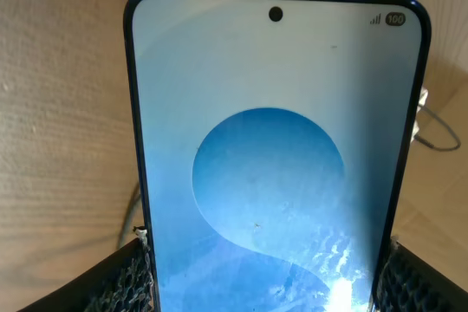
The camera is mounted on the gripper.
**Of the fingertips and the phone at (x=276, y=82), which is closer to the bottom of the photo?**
the fingertips

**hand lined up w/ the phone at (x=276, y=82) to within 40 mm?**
no

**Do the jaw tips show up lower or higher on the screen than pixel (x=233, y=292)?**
higher

